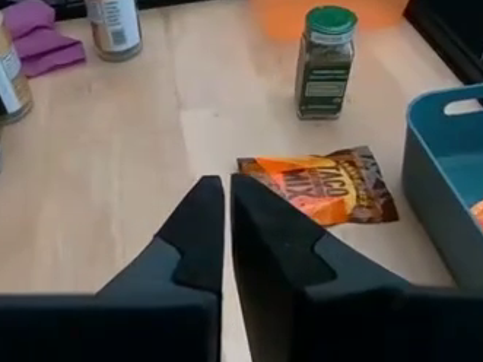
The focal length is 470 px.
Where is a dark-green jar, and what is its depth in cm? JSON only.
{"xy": [326, 51], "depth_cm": 41.6}
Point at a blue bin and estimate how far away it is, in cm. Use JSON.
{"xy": [477, 152], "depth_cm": 41.4}
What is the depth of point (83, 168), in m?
0.450
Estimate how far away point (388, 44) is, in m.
0.554
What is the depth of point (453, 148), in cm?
41.1
